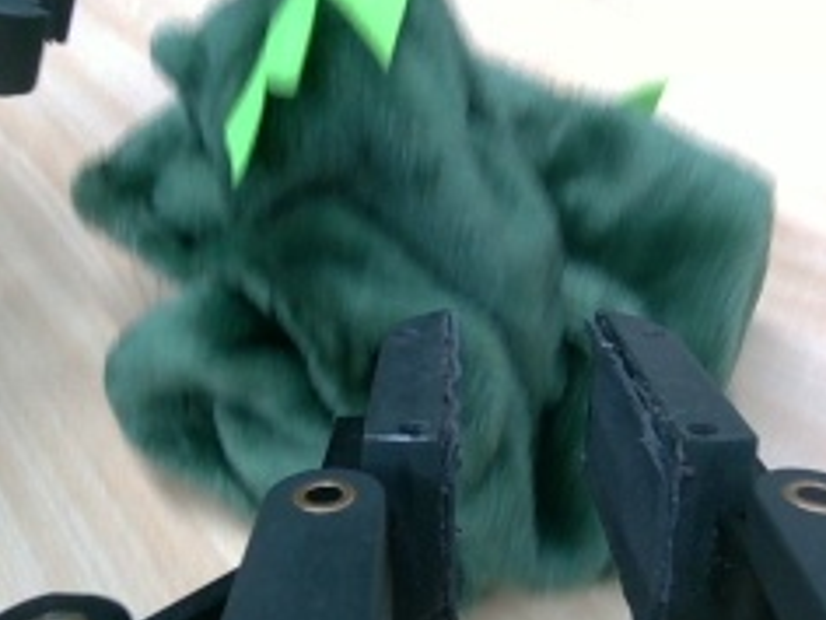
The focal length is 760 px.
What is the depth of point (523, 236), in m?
0.136
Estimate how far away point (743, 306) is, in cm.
14.7
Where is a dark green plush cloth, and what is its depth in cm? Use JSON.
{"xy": [481, 194], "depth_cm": 13.4}
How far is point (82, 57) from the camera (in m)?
0.326
